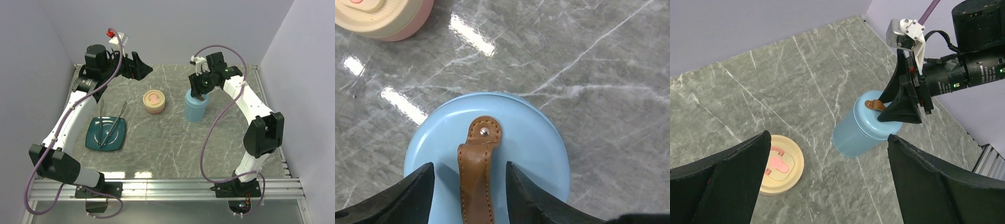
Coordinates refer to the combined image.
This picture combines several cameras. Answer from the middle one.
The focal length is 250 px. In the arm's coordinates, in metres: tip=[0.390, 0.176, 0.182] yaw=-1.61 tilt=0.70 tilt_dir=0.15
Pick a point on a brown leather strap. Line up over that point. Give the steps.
Brown leather strap: pixel (477, 190)
Going straight down, the gripper lands at: (468, 169)
Error right in the image ≈ 0.006 m
Error up in the image ≈ -0.010 m
Image right, in the arm's axes = (cos(yaw), sin(yaw)) = (cos(-1.61), sin(-1.61)) = (-0.039, -0.999)
Image up, in the arm's axes = (-sin(yaw), cos(yaw)) = (0.999, -0.039)
Move = error right × image right + error up × image up = 0.006 × (-0.039, -0.999) + (-0.010) × (0.999, -0.039) = (-0.010, -0.006) m
New position = tip + move = (0.390, 0.176) + (-0.010, -0.006) = (0.380, 0.170) m
Distance to move = √((-0.010)² + (-0.006)²) = 0.012 m
Already lined up (within 0.02 m)? 0.012 < 0.02, so yes
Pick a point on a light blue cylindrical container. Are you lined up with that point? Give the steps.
Light blue cylindrical container: pixel (537, 152)
Going straight down, the gripper lands at: (468, 169)
Error right in the image ≈ 0.040 m
Error up in the image ≈ 0.010 m
Image right, in the arm's axes = (cos(yaw), sin(yaw)) = (cos(-1.61), sin(-1.61)) = (-0.039, -0.999)
Image up, in the arm's axes = (-sin(yaw), cos(yaw)) = (0.999, -0.039)
Move = error right × image right + error up × image up = 0.040 × (-0.039, -0.999) + 0.010 × (0.999, -0.039) = (0.008, -0.040) m
New position = tip + move = (0.390, 0.176) + (0.008, -0.040) = (0.398, 0.136) m
Distance to move = √(0.008² + (-0.040)²) = 0.041 m
Lined up (within 0.02 m)? 0.041 ≥ 0.02, so no
